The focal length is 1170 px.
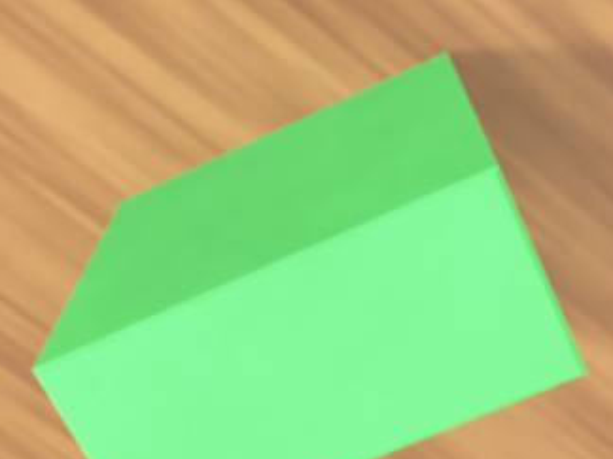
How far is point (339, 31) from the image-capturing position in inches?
9.12

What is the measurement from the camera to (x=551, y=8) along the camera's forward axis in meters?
0.229

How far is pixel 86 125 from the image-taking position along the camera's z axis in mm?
239

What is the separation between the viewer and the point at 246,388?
17.1cm

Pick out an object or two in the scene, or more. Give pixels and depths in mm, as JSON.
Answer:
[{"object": "box", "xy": [303, 308], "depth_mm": 166}]
